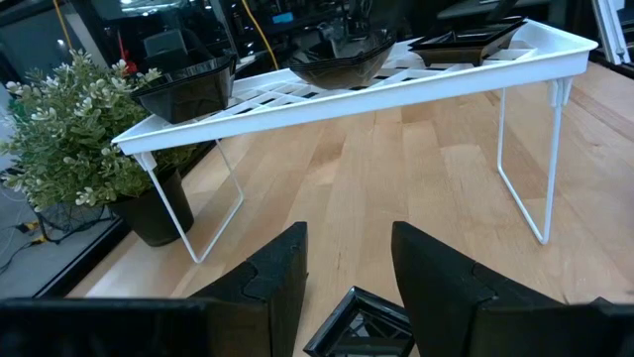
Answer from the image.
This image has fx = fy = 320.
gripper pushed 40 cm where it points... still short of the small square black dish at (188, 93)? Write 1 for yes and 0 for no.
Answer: 0
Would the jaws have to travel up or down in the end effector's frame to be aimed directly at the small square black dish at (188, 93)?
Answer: Up.
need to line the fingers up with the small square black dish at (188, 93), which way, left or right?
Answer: Left.
